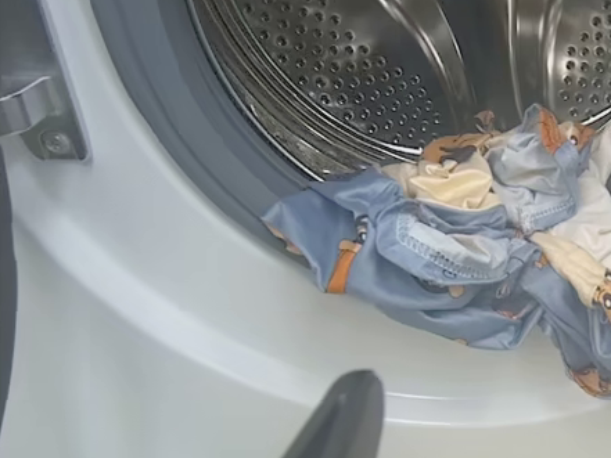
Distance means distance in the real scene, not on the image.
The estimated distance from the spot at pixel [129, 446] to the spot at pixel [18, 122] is 212 millimetres.
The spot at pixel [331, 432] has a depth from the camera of 93 millimetres.
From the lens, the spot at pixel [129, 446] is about 463 millimetres away.
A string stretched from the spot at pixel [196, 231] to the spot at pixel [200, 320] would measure 57 millimetres.
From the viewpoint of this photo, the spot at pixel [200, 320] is 427 millimetres away.
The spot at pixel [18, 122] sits 355 millimetres from the camera.
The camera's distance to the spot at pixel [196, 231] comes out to 402 millimetres.
